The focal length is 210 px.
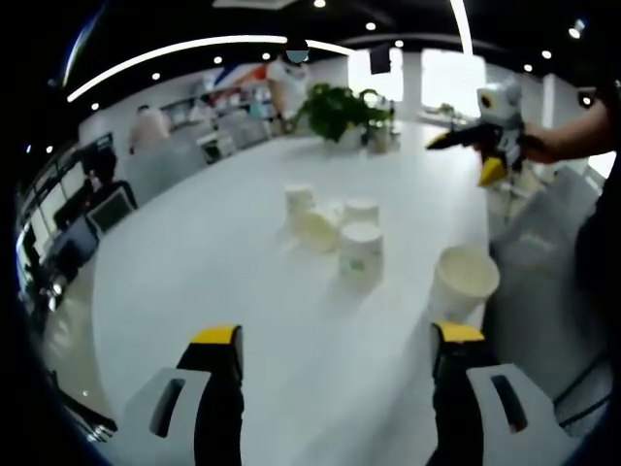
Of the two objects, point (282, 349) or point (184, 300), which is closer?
point (282, 349)

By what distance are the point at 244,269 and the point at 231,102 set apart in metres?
5.109

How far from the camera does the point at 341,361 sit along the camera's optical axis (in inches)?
8.15

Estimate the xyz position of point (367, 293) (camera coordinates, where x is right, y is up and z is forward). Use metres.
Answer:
(0.050, -0.077, 0.280)

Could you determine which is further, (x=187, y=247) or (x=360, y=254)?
(x=187, y=247)

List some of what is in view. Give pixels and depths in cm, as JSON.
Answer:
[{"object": "potted green plant", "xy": [335, 109], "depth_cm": 63.3}, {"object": "wider cup", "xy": [464, 282], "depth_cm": 18.9}, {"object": "long white table", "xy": [213, 263], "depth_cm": 34.6}, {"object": "upright printed cup", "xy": [360, 250], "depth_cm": 24.7}]

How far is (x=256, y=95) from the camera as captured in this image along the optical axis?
11.039 feet

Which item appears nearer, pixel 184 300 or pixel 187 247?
pixel 184 300

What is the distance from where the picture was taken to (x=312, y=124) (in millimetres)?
760

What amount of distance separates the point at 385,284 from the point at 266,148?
105.5 centimetres

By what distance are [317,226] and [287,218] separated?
0.444 ft

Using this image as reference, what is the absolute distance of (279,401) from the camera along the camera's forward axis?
16.9 cm

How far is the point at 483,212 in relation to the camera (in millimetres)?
416

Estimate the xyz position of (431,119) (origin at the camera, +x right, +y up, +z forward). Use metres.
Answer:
(1.618, 1.931, 2.673)

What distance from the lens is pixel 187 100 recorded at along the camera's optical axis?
2898 millimetres

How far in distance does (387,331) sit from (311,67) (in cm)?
697.6

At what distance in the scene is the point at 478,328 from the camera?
207 mm

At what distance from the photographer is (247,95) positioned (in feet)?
10.954
